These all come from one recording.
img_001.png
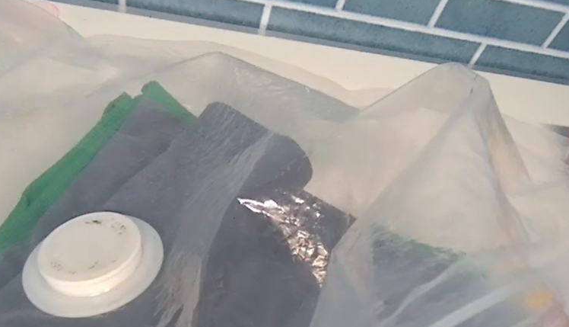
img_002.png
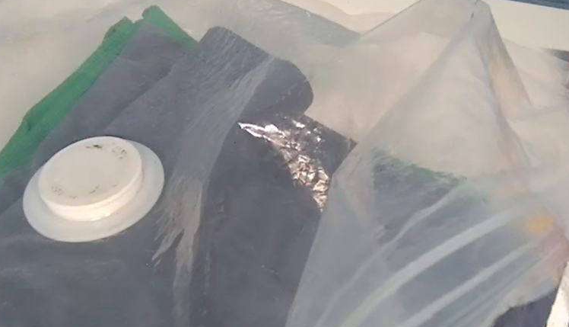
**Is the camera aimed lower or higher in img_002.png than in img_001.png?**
lower

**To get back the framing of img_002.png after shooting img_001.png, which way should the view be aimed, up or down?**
down

